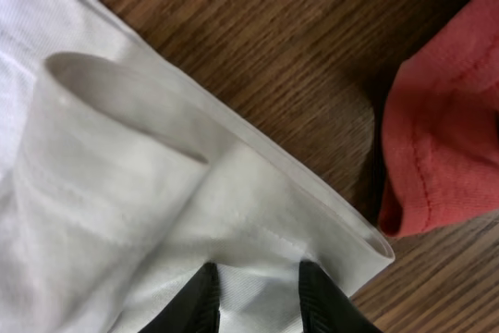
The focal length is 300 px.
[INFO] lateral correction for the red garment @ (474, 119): right
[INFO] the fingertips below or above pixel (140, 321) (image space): above
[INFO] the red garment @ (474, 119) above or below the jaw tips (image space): above
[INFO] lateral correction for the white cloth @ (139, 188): left
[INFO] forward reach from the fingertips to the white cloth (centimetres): 0.9
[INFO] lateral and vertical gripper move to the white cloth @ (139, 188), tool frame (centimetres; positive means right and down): [-3.9, -2.6]
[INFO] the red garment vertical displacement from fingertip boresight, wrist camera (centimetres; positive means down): -5.0
